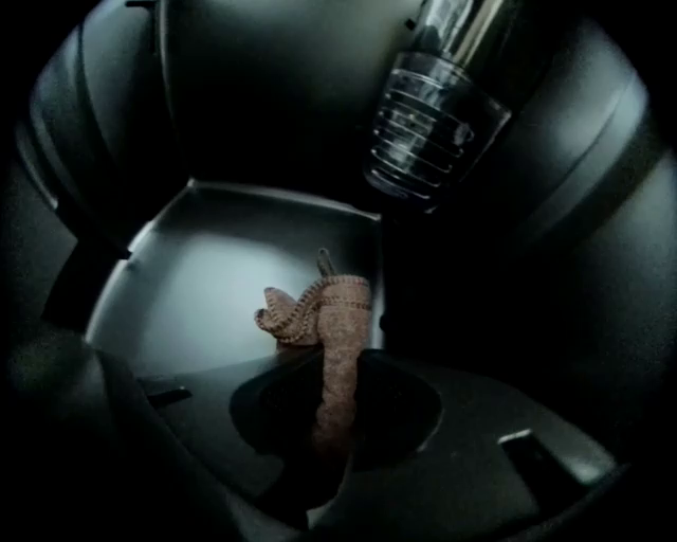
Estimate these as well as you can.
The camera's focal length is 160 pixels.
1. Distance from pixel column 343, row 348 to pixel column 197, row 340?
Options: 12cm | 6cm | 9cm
12cm
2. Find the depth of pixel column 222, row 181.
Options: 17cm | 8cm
17cm
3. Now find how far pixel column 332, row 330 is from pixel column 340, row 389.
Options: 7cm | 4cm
4cm
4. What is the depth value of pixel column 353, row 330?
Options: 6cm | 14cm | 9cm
9cm
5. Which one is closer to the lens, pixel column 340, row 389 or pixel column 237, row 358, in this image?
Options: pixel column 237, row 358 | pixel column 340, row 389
pixel column 340, row 389
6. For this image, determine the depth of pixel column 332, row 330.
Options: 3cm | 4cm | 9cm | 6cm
9cm
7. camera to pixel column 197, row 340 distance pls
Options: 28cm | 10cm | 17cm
10cm
